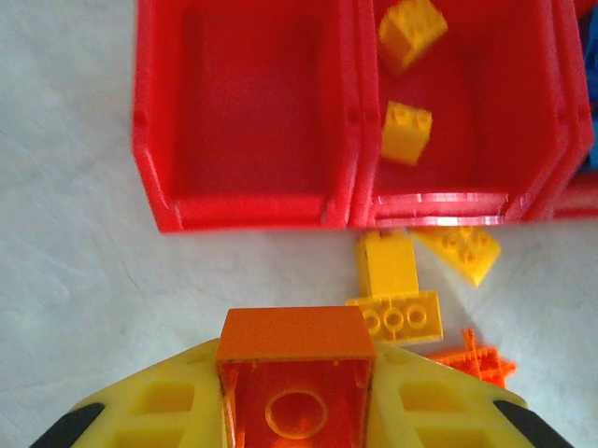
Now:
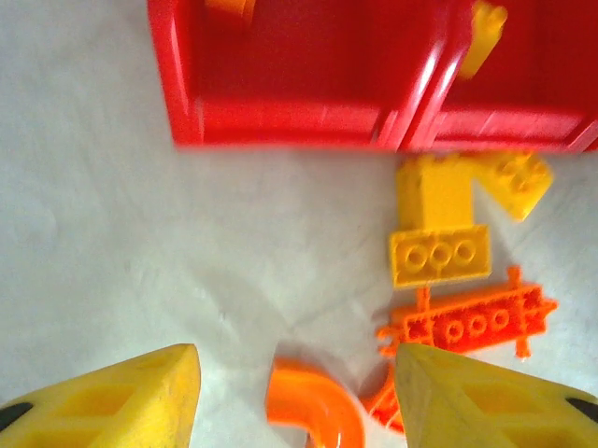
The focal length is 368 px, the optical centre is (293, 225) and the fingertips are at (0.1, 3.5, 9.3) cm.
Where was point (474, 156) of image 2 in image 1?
[421, 230]
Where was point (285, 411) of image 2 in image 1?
out of view
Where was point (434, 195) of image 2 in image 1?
[380, 266]
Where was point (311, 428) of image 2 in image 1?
out of view
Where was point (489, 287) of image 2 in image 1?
[450, 348]
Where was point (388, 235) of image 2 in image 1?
[345, 301]
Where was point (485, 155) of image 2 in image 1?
[430, 229]
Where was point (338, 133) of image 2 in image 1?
[292, 218]
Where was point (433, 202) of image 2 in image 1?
[379, 271]
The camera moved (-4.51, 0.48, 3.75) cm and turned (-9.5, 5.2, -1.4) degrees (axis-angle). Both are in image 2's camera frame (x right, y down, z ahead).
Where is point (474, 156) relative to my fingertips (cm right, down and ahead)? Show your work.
Same point in image 1: (421, 230)
Lens distortion: small
With the camera's turn undone = (421, 230) rotated by (9.5, -5.2, 1.4) degrees = (386, 172)
Parallax in x = 386 − 474 = -88 px
Pixels from centre = 386 − 293 = 93 px
Depth = (focal length × move right − pixels from centre × move ahead) ÷ parallax = (368 × (-4.51) − 93 × 3.75) ÷ (-88) = (-1659.68 − 348.75) ÷ (-88) = -2008.43 ÷ (-88) = 22.8 cm
Right of the camera = (x − centre x) × depth ÷ focal length = (474 − 293) × 22.8 ÷ 368 = 11.2 cm
Down from the camera = (y − centre y) × depth ÷ focal length = (156 − 225) × 22.8 ÷ 368 = -4.3 cm
From the fingertips = (right, down, depth) − fingertips = (11.2, -4.3, 22.8) − (0.1, 3.5, 9.3) = (11.1, -7.8, 13.5) cm
Between the fingers? no
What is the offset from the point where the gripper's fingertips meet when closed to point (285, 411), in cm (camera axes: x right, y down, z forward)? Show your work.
Same point in image 1: out of view, so can't triangulate
Depth ≈ 21.6 cm
Right of the camera = (x − centre x) × depth ÷ focal length = (285 − 293) × 21.6 ÷ 368 = -0.5 cm
Down from the camera = (y − centre y) × depth ÷ focal length = (411 − 225) × 21.6 ÷ 368 = 10.9 cm
From the fingertips = (right, down, depth) − fingertips = (-0.5, 10.9, 21.6) − (0.1, 3.5, 9.3) = (-0.6, 7.4, 12.3) cm
Between the fingers? no
